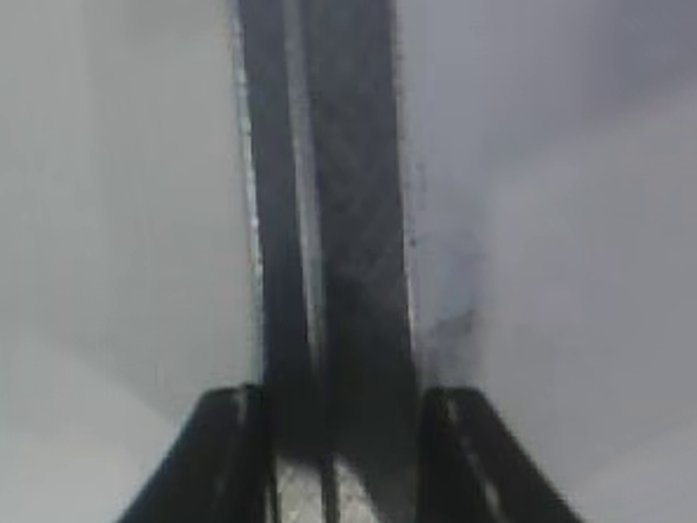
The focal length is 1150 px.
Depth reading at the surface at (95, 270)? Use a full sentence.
Judging by eye, the surface at (95, 270) is 4.8 inches from the camera.
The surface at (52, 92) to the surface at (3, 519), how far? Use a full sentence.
Taking depth into account, the surface at (52, 92) and the surface at (3, 519) are 1.9 inches apart.
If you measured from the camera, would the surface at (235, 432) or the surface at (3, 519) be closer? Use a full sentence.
Between the surface at (235, 432) and the surface at (3, 519), the one closer to the camera is the surface at (235, 432).
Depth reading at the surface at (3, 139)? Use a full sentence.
The surface at (3, 139) is at a depth of 4.6 inches.
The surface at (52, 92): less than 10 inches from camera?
Yes
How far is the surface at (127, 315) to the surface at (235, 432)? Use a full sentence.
distance from the surface at (127, 315) to the surface at (235, 432) is roughly 0.9 inches
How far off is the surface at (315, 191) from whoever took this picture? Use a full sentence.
The surface at (315, 191) lies at roughly 4.7 inches from the camera.
